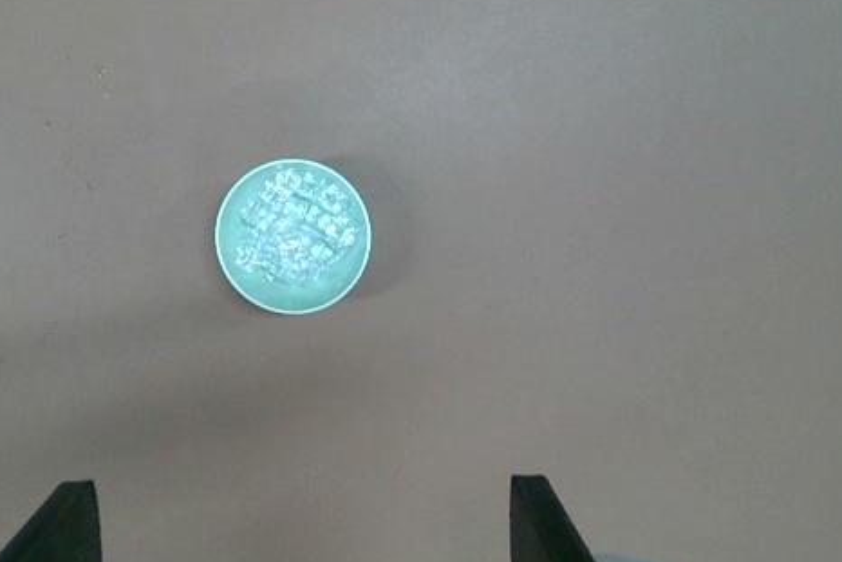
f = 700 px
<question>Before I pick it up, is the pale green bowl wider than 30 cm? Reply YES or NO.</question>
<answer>NO</answer>
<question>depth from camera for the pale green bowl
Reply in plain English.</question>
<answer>The pale green bowl sits about 62 cm away.</answer>
